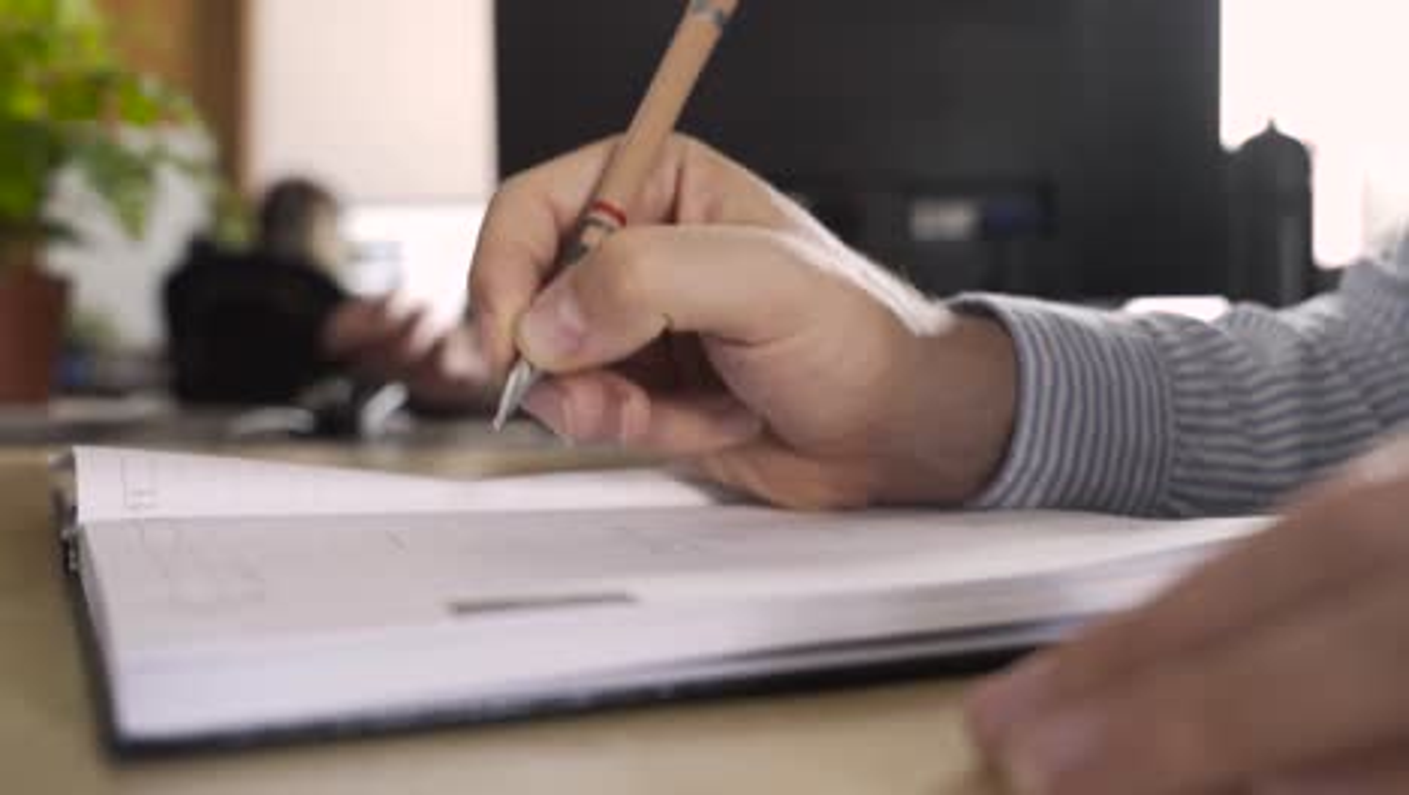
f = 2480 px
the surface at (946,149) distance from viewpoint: 873 millimeters
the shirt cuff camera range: 686 millimeters
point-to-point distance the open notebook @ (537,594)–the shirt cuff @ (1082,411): 232 millimeters
